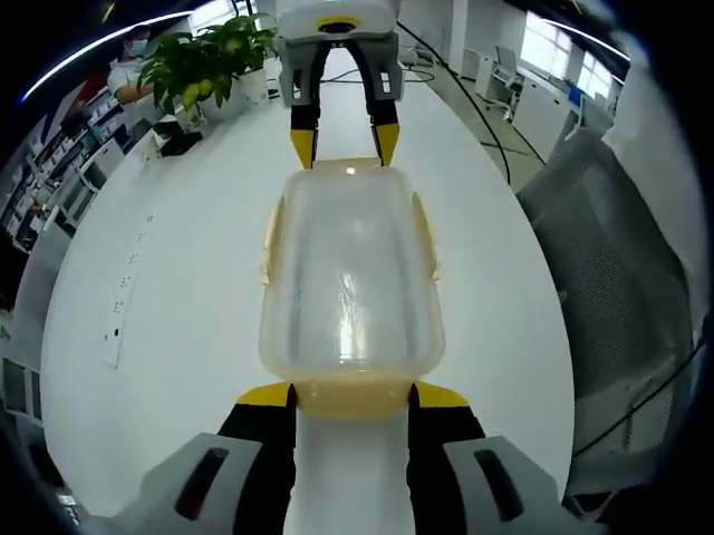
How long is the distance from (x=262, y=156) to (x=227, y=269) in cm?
21.5

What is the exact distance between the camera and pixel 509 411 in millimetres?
158

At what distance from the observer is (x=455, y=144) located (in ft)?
1.114

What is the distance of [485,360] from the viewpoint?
0.184 metres

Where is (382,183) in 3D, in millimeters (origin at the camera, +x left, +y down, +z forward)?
(-28, -88, 211)

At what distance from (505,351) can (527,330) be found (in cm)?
3.8

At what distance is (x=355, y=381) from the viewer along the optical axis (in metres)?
0.110

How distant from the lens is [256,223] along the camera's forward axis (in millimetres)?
267

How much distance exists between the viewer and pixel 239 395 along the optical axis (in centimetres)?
17.8

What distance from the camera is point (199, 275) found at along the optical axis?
0.237 metres

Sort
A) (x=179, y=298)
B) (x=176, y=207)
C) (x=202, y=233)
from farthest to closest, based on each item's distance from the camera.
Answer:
(x=176, y=207) > (x=202, y=233) > (x=179, y=298)

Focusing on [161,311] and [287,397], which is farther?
[161,311]

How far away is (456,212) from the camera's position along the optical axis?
10.40 inches

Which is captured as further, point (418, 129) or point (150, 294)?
point (418, 129)

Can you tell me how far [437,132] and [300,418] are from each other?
1.563 feet

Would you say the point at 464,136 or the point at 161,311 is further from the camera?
the point at 464,136

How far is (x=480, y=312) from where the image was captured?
0.206m

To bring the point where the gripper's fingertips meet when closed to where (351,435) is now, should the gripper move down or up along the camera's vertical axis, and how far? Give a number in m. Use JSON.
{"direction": "down", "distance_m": 0.080}

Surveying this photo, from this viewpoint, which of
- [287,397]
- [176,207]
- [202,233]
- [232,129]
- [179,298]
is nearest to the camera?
[287,397]

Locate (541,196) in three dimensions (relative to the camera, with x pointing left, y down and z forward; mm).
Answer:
(-269, -113, 241)

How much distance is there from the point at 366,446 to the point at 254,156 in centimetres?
42.8

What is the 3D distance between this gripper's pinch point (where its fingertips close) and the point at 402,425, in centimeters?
9.3

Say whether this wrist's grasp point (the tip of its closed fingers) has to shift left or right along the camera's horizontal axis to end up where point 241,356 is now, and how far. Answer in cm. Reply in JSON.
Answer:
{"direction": "left", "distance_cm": 10.2}

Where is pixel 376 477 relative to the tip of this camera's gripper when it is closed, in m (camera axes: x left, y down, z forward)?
(-0.022, 0.117, 0.018)

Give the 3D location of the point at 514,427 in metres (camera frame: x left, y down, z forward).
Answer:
(-0.154, 0.144, 0.149)

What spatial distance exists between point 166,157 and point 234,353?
1.874 feet

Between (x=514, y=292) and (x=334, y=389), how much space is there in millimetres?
217
